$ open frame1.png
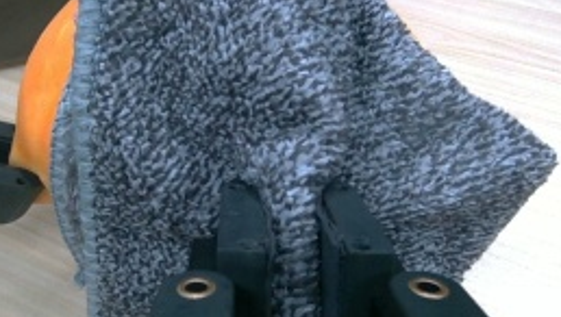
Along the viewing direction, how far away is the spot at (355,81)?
0.115 meters from the camera.
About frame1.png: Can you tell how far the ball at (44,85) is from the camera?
Estimated at 0.148 meters.
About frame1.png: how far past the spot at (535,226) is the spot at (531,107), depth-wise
The spot at (531,107) is 0.045 meters farther back.
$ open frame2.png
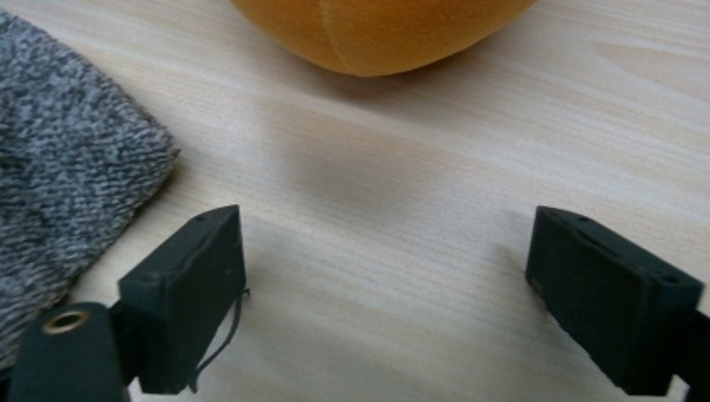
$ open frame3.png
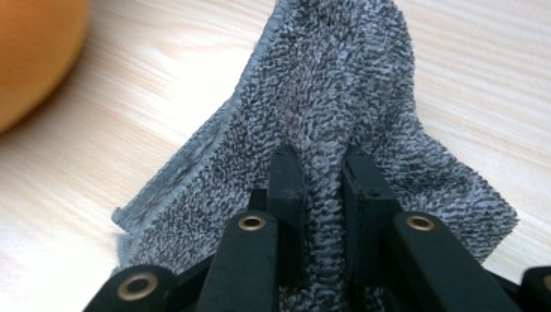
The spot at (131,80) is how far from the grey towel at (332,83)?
Roughly 0.145 meters.
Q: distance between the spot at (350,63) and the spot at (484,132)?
approx 0.118 meters
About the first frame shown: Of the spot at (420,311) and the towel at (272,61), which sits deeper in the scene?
The towel at (272,61) is farther.
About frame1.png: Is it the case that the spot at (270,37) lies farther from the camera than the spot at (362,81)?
No.
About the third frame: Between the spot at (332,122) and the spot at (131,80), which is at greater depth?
The spot at (131,80) sits farther back.
